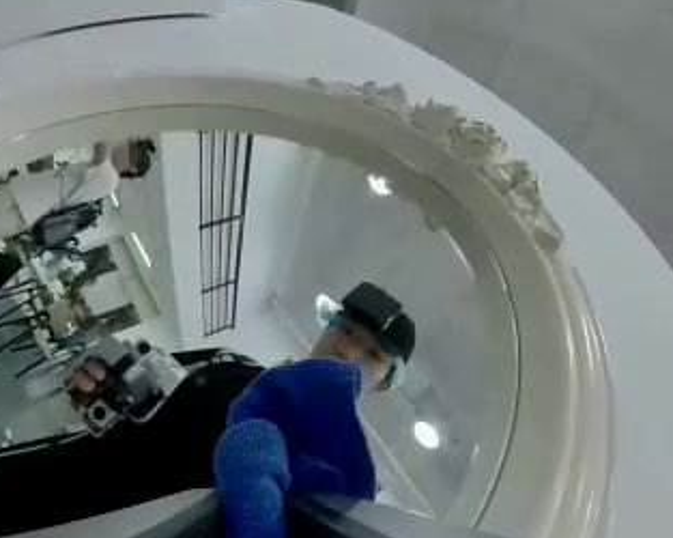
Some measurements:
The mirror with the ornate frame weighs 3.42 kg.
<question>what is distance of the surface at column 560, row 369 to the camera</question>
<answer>0.155 m</answer>
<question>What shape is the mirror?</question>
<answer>Rounded, like an oval.</answer>
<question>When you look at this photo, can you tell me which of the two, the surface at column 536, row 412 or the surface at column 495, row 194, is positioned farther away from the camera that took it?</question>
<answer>the surface at column 495, row 194</answer>
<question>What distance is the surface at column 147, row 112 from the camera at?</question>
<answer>0.311 m</answer>
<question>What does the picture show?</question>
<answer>A blue cloth is held by a gripper in front of an ornate white-framed mirror that reflects a person in a black cap and a bright room.</answer>
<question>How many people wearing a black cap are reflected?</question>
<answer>There is one person wearing a black cap.</answer>
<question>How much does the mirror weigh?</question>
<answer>The mirror weighs 3.42 kg.</answer>
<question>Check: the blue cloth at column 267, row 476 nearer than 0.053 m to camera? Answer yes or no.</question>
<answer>no</answer>
